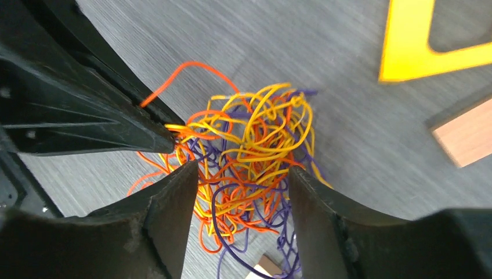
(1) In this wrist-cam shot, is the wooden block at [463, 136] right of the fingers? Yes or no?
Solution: yes
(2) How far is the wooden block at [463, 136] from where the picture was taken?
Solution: The wooden block at [463, 136] sits about 13.7 cm away.
